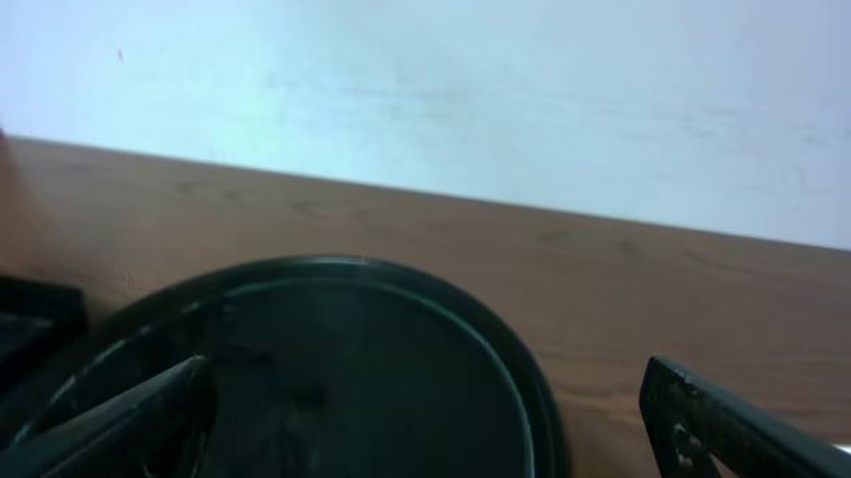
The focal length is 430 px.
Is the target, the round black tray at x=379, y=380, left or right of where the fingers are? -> left
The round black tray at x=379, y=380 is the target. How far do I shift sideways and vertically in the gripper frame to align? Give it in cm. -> left by 3.2 centimeters; down by 15.6 centimeters
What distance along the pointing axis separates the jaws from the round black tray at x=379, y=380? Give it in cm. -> approx. 17.3 centimeters
